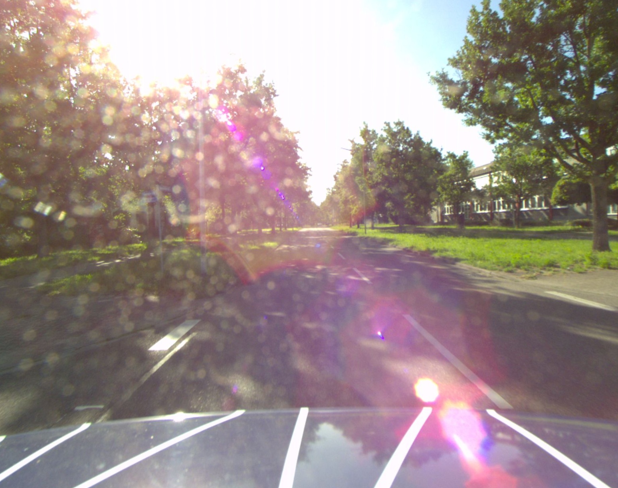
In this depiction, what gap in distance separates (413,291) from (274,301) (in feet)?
10.8

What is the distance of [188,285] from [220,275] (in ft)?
5.50

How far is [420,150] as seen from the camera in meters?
34.4

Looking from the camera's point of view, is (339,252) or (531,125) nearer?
(531,125)

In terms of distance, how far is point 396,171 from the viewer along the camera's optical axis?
108 feet

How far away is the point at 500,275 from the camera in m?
10.2

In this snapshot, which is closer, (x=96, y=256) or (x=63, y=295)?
(x=63, y=295)

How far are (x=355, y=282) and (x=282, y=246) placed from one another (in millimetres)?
15952

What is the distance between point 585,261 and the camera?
11515mm

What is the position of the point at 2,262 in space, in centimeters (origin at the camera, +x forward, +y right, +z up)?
(1621, -1376, -81)

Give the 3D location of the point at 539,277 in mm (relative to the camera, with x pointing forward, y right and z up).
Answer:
(9781, 6117, -871)

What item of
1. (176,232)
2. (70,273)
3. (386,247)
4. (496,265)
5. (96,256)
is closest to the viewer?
(496,265)

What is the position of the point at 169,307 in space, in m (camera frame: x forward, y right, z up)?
(7.76, -2.97, -1.34)

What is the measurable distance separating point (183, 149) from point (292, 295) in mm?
13852

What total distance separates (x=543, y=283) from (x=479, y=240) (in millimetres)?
14305

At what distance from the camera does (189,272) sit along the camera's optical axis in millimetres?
11905

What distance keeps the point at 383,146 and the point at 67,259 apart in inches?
1051

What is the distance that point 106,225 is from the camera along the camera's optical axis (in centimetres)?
2913

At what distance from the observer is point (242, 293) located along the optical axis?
363 inches

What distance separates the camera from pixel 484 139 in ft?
42.3

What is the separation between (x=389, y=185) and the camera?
32.3m

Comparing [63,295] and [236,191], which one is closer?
[63,295]

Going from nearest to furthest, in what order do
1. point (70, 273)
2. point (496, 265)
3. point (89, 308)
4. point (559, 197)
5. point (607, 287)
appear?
point (89, 308), point (607, 287), point (496, 265), point (70, 273), point (559, 197)
